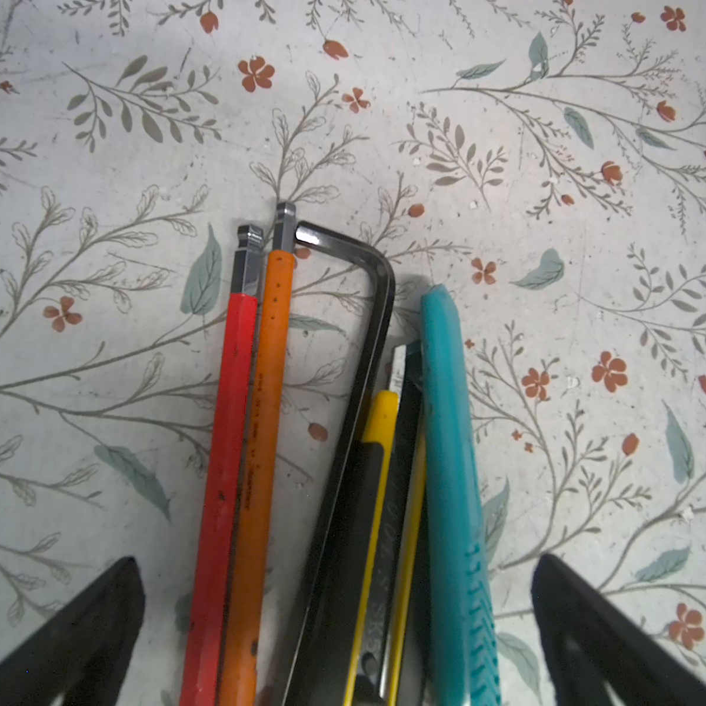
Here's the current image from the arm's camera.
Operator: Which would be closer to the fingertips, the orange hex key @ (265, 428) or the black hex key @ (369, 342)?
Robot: the orange hex key
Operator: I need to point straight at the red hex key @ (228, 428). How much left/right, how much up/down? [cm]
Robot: left 3.6 centimetres and up 0.4 centimetres
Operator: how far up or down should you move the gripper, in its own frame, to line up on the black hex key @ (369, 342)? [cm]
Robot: up 2.1 centimetres
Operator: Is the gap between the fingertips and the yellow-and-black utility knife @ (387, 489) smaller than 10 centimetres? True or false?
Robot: true
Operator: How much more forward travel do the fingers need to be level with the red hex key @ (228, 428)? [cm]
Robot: 5.1 centimetres
